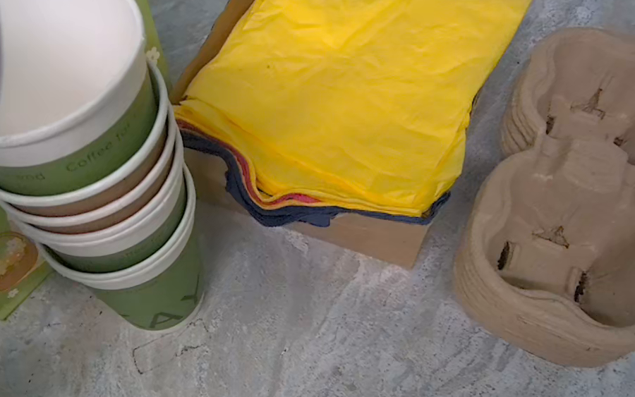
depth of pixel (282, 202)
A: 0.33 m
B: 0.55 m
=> A
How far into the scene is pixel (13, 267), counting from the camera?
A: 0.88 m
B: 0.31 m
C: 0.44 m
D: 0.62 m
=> B
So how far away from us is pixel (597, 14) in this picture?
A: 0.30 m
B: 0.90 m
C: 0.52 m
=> C
